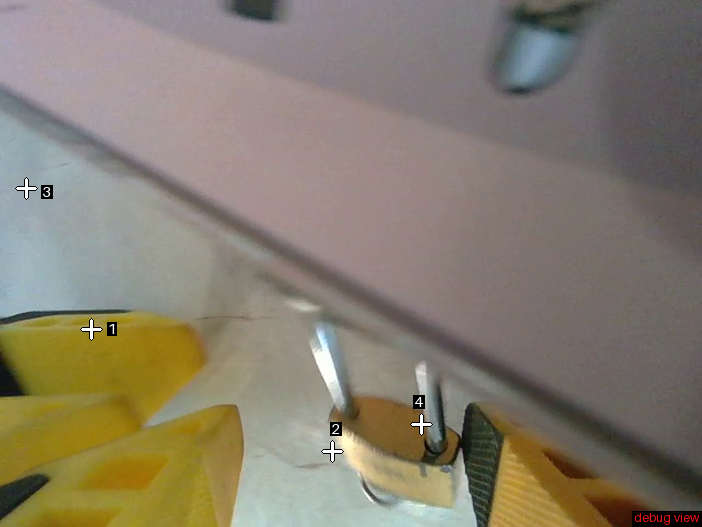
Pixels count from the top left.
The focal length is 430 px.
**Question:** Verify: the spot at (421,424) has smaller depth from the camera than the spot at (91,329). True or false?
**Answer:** True.

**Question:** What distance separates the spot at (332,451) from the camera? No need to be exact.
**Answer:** As far as I can tell, the spot at (332,451) is 136 millimetres from the camera.

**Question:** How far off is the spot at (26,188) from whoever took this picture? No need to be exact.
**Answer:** The distance from the camera to the spot at (26,188) comes out to 217 millimetres.

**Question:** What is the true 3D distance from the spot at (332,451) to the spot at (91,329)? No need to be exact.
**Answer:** The segment joining the spot at (332,451) and the spot at (91,329) has a length of 85 millimetres.

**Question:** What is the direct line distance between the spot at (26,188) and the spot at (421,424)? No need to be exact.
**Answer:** The vector from the spot at (26,188) to the spot at (421,424) has a length of 226 millimetres.

